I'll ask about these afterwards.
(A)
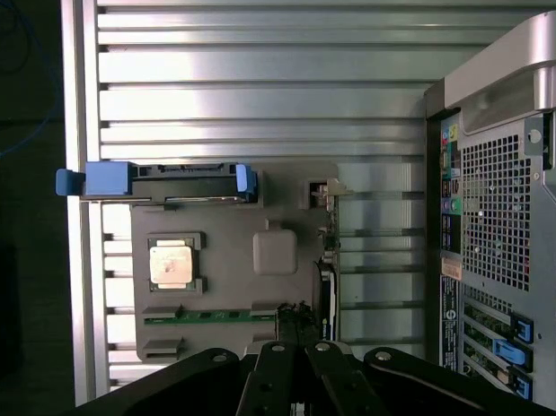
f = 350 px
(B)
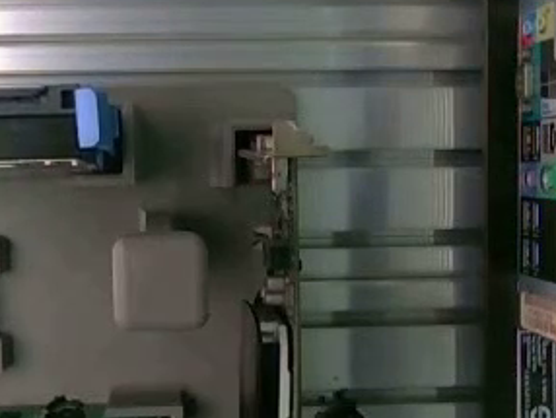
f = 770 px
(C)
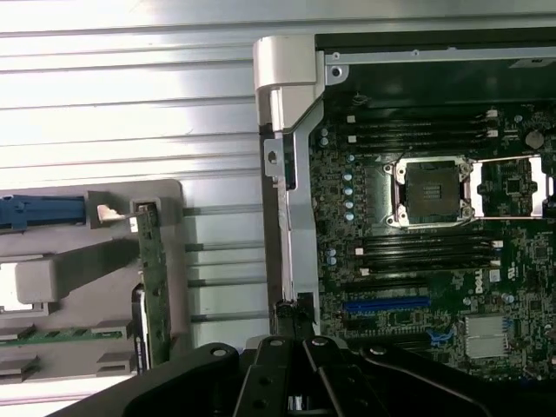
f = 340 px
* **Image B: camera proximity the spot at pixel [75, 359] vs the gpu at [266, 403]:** the gpu at [266, 403]
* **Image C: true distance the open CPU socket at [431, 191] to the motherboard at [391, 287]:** 4.3 inches
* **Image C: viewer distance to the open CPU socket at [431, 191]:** 14.1 inches
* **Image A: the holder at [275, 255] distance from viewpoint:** 9.1 inches
